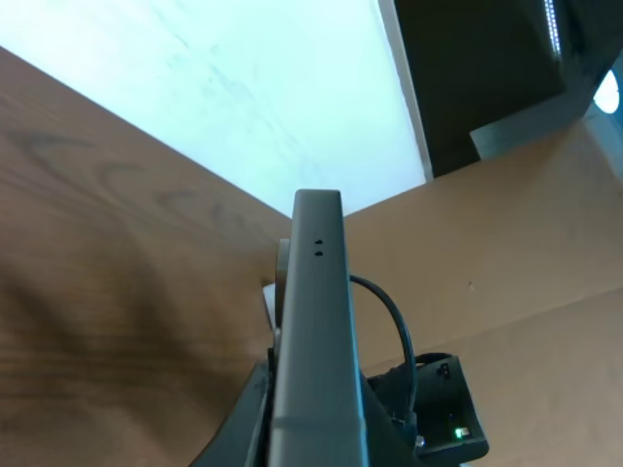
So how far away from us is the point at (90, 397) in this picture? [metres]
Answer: Somewhere near 0.363 metres.
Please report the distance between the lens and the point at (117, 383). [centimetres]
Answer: Roughly 39.7 centimetres from the viewpoint.
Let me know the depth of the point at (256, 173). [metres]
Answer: Close to 0.830 metres.
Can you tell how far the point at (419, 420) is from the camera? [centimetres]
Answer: 27.3 centimetres or so.
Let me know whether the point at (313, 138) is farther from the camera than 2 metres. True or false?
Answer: false
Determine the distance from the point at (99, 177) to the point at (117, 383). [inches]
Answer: approx 9.0 inches
